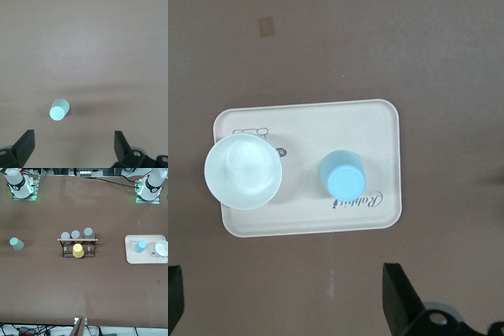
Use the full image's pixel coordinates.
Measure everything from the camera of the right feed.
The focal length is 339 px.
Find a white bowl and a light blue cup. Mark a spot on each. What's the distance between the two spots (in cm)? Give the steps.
White bowl: pixel (244, 172), depth ~ 55.6 cm
Light blue cup: pixel (342, 174), depth ~ 48.4 cm
Gap in the image plane ~ 15.4 cm
Depth gap = 55.6 - 48.4 = 7.2 cm
Total distance = sqrt(gap in the image plane**2 + depth gap**2) = sqrt(15.4**2 + 7.2**2) = 17.0 cm
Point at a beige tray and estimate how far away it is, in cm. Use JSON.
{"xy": [372, 117], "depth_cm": 55.9}
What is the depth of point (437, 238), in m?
0.586
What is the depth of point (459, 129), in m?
0.562
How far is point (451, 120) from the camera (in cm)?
56.0
